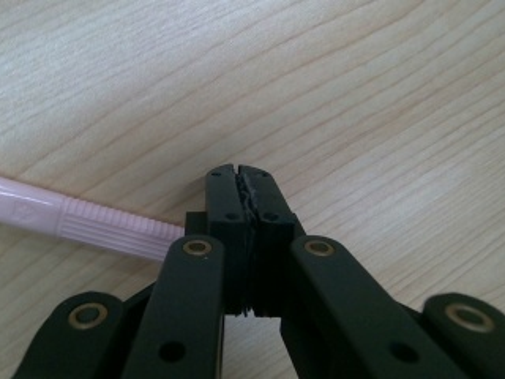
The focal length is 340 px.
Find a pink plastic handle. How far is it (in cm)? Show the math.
Pixel: (24, 209)
Opposite edges: (16, 225), (26, 185)
Size in the image = √((26 - 16)² + (225 - 185)²) = 41 px
Real size ≈ 1.2 cm
Distance = focal length · real size / size in the image = 340 · 1.2 / 41 = 10.0 cm
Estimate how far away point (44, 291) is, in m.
0.103
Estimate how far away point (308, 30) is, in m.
0.107
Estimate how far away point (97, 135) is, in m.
0.099
